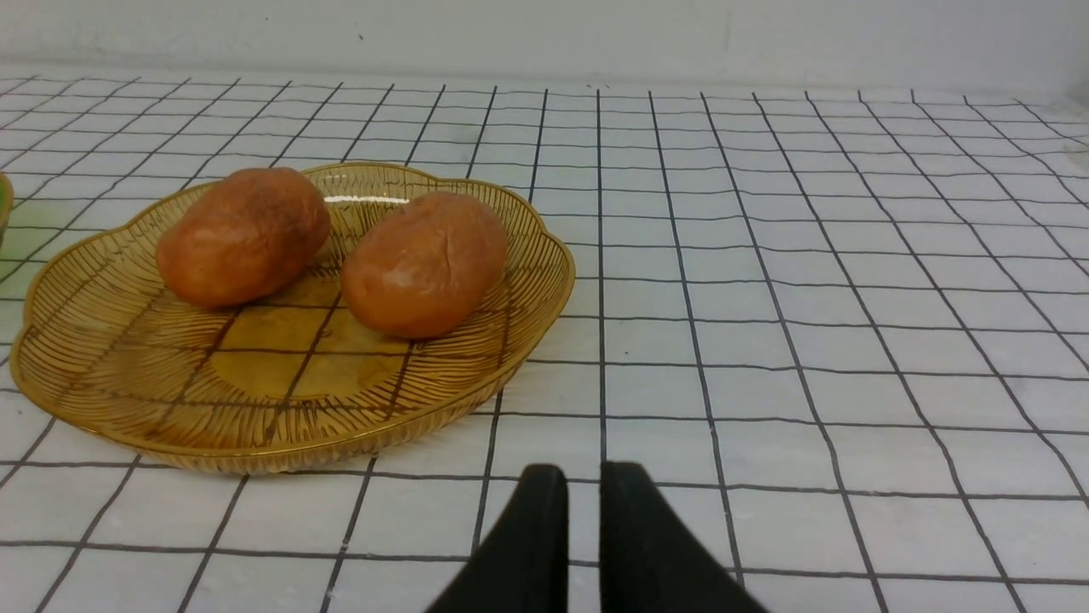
### Longest visible extent of the potato located at (240, 245)? A rough figure will do.
89 millimetres.

### what depth is the potato located at (240, 245) at
A rough figure will do.
378 millimetres.

